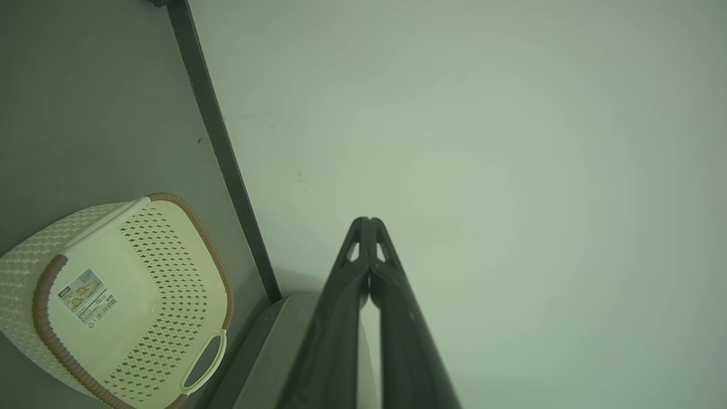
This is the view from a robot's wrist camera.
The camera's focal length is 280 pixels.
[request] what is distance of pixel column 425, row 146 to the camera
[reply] 0.541 m
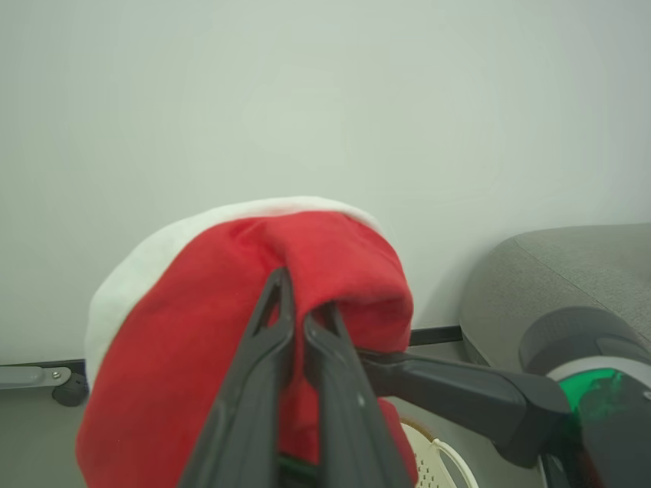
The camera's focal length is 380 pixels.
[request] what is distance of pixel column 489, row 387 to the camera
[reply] 0.119 m
